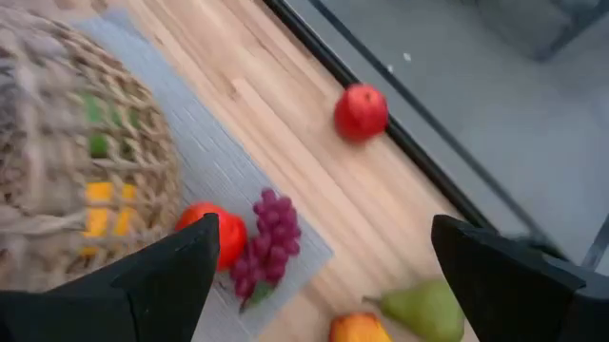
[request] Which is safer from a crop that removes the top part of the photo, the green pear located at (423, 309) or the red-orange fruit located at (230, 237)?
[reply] the green pear
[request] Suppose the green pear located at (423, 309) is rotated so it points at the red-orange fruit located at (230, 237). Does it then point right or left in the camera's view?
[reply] left
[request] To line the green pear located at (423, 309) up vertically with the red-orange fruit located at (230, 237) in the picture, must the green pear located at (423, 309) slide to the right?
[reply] no
